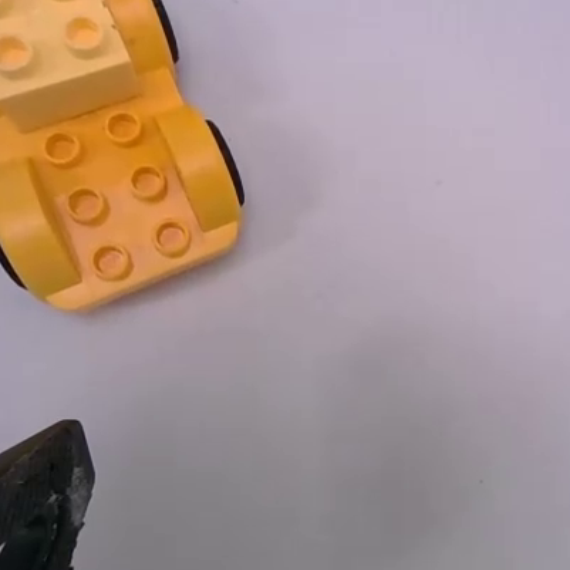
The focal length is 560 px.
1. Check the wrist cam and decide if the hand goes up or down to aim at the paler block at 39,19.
up
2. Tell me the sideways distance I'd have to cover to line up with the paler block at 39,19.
left by 3.0 inches
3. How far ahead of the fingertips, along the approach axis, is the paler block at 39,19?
2.7 inches
